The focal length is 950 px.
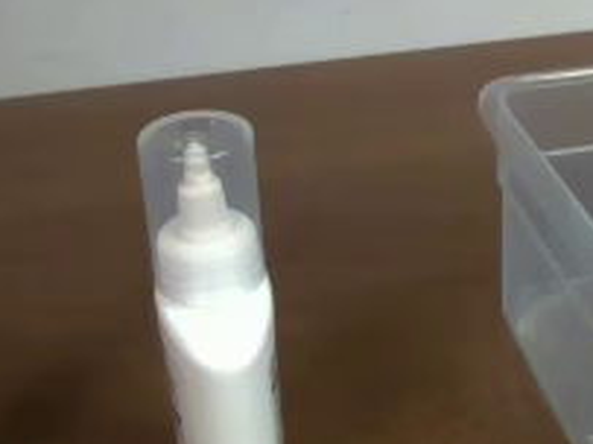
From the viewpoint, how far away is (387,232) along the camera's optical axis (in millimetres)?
460

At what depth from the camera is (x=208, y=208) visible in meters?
0.24

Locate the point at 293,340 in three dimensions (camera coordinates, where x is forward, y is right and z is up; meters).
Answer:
(0.397, -0.001, -0.048)

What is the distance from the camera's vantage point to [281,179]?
50.9 cm

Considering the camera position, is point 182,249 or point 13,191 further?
point 13,191

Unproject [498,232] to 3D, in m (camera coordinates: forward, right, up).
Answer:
(0.454, 0.098, -0.005)

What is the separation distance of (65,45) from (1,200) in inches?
5.59

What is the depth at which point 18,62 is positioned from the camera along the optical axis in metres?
0.61

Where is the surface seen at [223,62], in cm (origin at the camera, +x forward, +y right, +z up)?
(63.2, -4.8, 10.7)

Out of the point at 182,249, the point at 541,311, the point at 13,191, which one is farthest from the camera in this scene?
the point at 13,191

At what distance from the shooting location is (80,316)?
1.384 ft

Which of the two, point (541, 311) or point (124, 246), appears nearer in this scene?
point (541, 311)

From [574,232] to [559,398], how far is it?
8.6 centimetres

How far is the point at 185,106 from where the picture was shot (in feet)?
1.96

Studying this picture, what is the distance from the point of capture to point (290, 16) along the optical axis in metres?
0.62

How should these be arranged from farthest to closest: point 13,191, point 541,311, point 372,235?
1. point 13,191
2. point 372,235
3. point 541,311

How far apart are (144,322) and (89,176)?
0.14 meters

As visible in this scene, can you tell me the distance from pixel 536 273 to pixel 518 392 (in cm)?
5.3

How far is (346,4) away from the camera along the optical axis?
62.4 cm

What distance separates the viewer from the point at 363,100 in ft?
1.93

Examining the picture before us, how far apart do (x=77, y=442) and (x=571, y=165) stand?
0.710ft

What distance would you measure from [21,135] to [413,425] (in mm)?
329

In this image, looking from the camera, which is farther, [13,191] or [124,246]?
[13,191]
